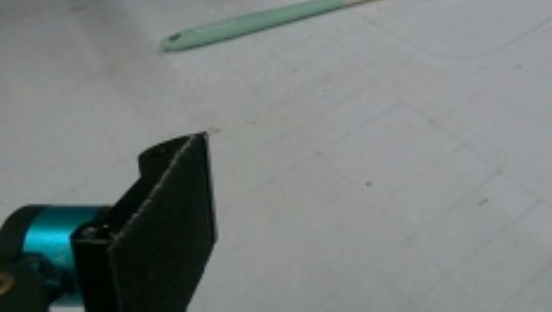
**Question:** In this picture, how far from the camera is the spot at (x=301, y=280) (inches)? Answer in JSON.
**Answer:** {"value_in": 7}

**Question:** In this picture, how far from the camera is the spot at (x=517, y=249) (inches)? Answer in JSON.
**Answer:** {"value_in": 7}

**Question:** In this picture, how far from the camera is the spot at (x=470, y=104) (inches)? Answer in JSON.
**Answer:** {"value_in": 9}

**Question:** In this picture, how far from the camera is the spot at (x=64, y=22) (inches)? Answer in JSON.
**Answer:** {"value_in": 14}

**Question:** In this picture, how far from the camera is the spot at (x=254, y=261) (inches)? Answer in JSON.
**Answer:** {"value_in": 7}

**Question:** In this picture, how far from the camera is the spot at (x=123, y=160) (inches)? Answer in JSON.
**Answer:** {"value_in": 10}

